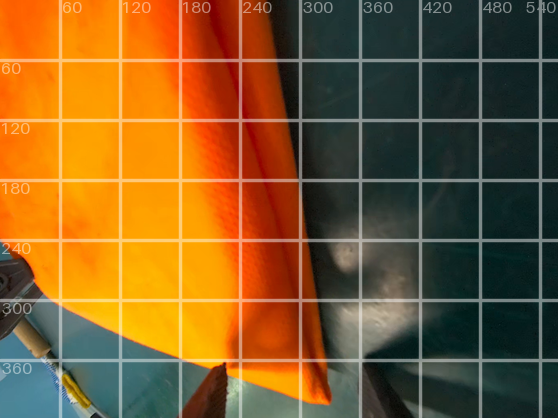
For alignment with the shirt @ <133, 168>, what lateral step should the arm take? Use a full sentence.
Seen from the wrist camera, the shirt @ <133, 168> is offset from the fingertips by 45 millimeters left.
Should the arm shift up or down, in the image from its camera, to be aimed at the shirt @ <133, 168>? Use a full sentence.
In the wrist camera image, pointing straight at the shirt @ <133, 168> requires the gripper to move up.
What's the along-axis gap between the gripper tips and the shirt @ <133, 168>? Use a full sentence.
Along the tool axis, the shirt @ <133, 168> sits beyond the tool tip by 19 millimeters.
